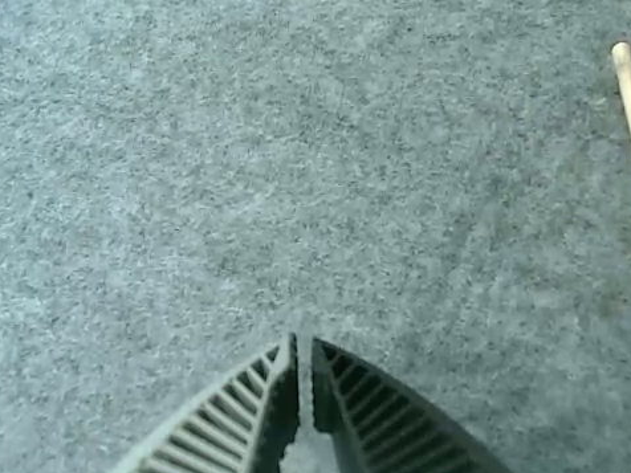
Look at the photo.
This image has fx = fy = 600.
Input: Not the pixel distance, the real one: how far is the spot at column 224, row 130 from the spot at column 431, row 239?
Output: The distance of the spot at column 224, row 130 from the spot at column 431, row 239 is about 85 mm.
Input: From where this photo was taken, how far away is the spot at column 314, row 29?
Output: The distance from the camera to the spot at column 314, row 29 comes out to 228 mm.
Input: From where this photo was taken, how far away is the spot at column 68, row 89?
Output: The camera is separated from the spot at column 68, row 89 by 238 mm.
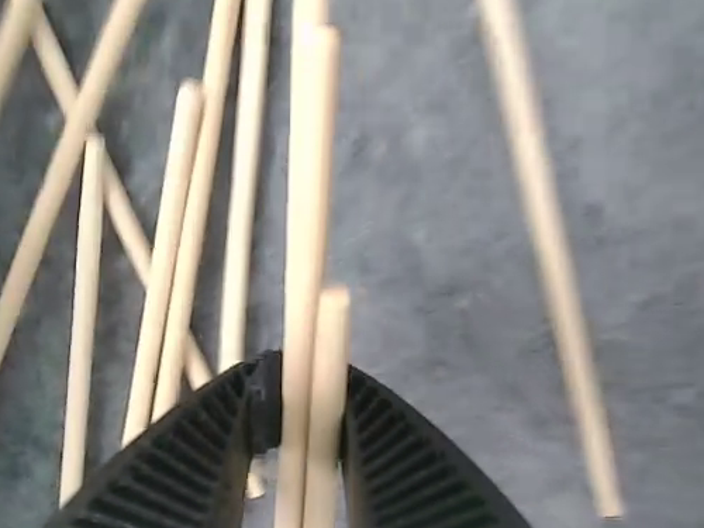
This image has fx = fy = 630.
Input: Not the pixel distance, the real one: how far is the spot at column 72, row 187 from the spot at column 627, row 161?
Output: The distance of the spot at column 72, row 187 from the spot at column 627, row 161 is about 145 mm.
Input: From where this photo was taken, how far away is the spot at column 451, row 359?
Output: The distance from the camera to the spot at column 451, row 359 comes out to 177 mm.
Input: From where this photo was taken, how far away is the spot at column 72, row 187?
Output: The camera is separated from the spot at column 72, row 187 by 166 mm.
